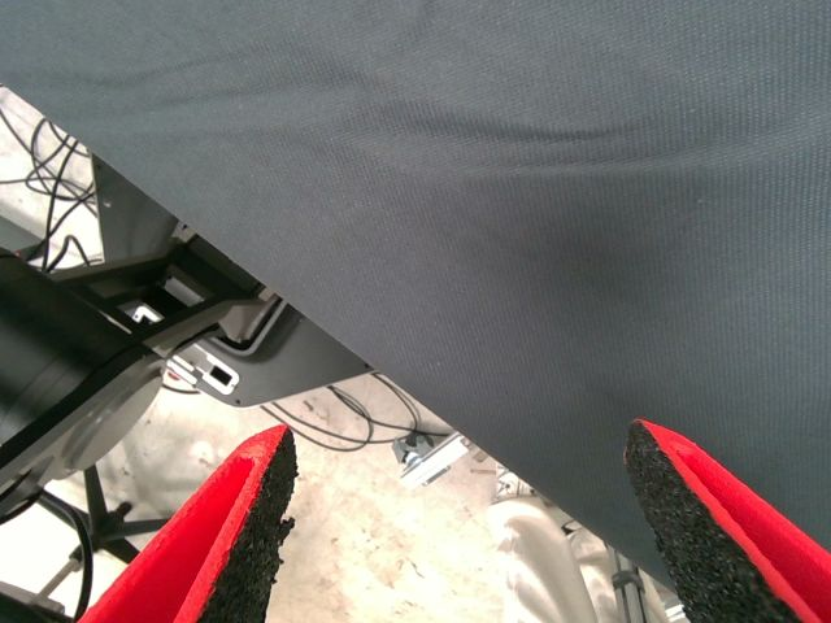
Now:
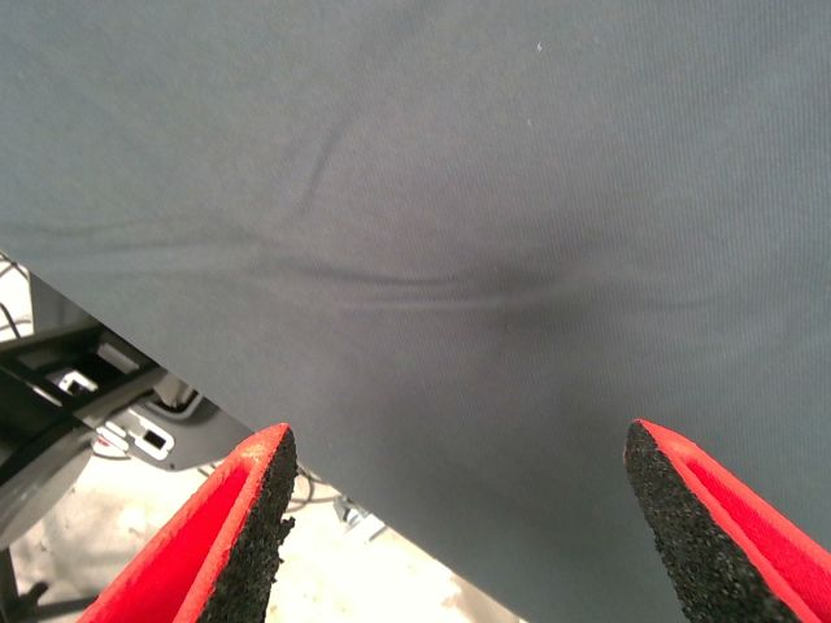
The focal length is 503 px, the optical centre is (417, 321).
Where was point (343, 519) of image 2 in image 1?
[402, 461]
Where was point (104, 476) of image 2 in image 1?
[175, 409]
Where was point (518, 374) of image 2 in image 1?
[703, 269]
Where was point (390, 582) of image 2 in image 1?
[446, 522]
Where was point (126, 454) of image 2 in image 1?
[195, 389]
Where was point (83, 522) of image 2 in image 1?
[159, 451]
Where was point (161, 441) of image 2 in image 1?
[227, 377]
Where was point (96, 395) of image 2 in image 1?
[164, 326]
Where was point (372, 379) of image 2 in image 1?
[498, 275]
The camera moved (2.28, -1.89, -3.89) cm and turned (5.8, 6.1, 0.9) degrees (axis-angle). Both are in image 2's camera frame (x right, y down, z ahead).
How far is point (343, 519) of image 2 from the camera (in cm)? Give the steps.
Same point in image 1: (402, 461)
Lens distortion: small
Without the rotation = (402, 461) rotated by (-5.8, -6.1, -0.9) degrees = (349, 520)
Shift in x = 349 − 343 = 6 px, too small to triangulate
Estimated depth ≈ 122.6 cm
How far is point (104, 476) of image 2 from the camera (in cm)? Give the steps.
Same point in image 1: (175, 409)
Lens distortion: small
Without the rotation = (175, 409) rotated by (-5.8, -6.1, -0.9) degrees = (100, 474)
Shift in x = 100 − 104 = -4 px, too small to triangulate
Estimated depth ≈ 140.1 cm
